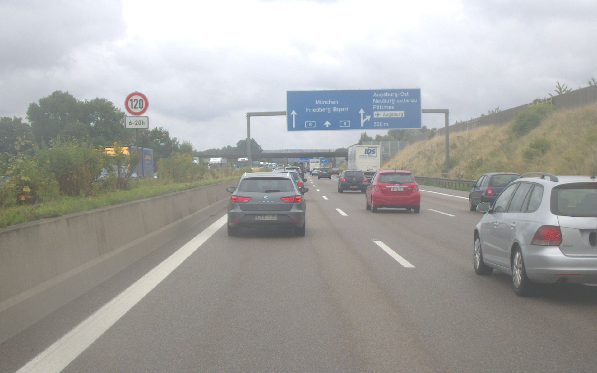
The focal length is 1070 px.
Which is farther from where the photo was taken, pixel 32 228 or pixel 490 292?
pixel 490 292

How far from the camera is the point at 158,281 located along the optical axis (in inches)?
558

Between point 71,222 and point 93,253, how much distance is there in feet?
3.47

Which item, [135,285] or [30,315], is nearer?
[30,315]

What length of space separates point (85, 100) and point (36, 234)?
2321cm

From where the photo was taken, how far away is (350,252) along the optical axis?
750 inches

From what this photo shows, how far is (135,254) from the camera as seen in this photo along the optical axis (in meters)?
16.0

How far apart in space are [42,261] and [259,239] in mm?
11944

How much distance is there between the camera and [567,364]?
27.3 ft

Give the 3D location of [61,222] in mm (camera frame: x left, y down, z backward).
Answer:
(2622, 439, -11865)

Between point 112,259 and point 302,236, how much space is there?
25.8ft

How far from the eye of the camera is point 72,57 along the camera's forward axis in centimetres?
3311

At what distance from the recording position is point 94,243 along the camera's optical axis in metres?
13.4

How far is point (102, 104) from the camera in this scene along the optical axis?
33.4 metres

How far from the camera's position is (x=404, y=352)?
29.3ft

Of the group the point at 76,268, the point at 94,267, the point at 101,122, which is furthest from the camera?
the point at 101,122

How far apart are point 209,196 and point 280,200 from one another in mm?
9530

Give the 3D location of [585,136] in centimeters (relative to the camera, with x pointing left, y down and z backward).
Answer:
(-2069, -329, -7624)

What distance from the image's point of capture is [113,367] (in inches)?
320

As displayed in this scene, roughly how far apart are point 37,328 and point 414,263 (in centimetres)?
833

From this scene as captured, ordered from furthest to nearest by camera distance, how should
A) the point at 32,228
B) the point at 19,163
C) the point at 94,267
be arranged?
the point at 19,163, the point at 94,267, the point at 32,228

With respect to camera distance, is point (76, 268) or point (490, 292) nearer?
point (76, 268)

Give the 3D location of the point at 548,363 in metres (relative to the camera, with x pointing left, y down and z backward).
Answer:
(-2.03, 1.44, -8.57)
